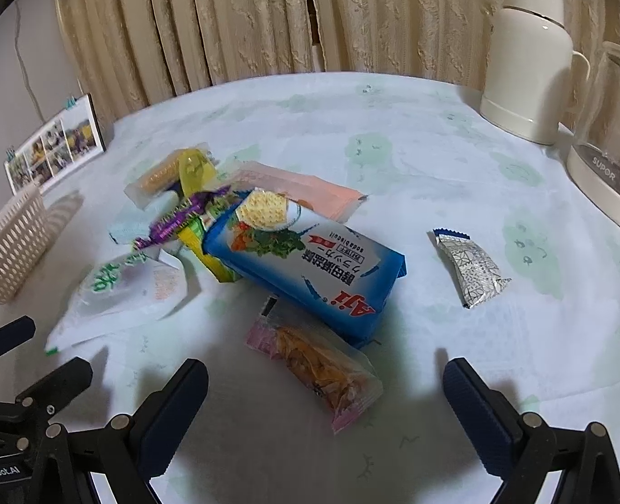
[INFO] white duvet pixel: Not found
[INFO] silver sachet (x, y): (470, 265)
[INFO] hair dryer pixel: No hair dryer in this image
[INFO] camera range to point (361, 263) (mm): 120
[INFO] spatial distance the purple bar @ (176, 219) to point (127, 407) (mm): 119
